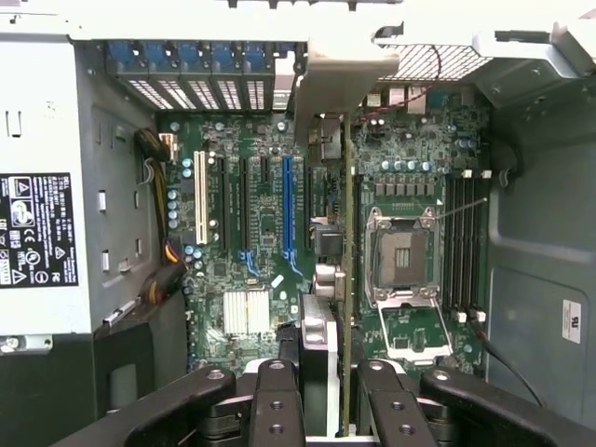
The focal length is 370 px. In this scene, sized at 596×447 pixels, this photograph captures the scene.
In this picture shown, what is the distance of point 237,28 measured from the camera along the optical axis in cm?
19.8

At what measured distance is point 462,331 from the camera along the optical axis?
382 millimetres

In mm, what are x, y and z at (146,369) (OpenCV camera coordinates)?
(-100, 94, 243)

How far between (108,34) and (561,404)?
400 millimetres

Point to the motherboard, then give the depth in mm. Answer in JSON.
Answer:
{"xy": [260, 234], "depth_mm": 357}

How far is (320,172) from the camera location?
14.00 inches

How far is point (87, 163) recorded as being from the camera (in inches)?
8.29

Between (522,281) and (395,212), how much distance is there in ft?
0.425

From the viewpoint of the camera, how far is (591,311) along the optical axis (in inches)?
10.03

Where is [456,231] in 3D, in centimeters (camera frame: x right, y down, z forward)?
(16.2, 0.3, 37.0)

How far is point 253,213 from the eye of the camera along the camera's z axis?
1.166 feet

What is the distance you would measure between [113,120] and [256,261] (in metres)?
0.176

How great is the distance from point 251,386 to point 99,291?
0.162m

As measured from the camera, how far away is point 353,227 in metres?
0.363

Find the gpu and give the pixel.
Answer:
[346, 234]

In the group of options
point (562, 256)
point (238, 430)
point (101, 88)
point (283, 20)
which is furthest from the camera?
point (562, 256)

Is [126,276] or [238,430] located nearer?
[238,430]

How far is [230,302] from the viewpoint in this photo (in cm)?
35.7

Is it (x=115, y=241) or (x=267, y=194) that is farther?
(x=267, y=194)
